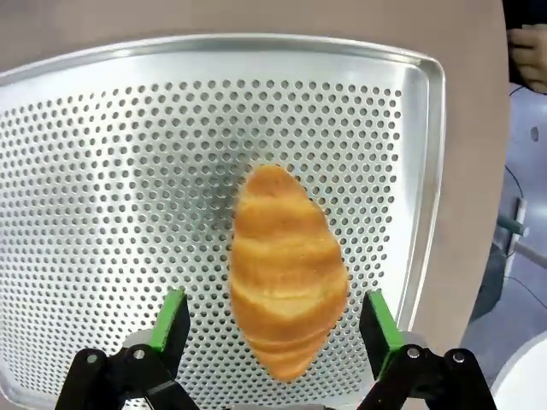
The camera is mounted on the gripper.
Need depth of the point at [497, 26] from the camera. Roughly 16.9 centimeters
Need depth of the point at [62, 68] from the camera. Roughly 14.2 centimeters
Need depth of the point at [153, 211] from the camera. Roughly 17.5 centimeters
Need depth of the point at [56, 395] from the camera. Roughly 20.7 centimeters
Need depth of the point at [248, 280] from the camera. Roughly 15.3 centimeters
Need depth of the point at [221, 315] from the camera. Roughly 20.1 centimeters
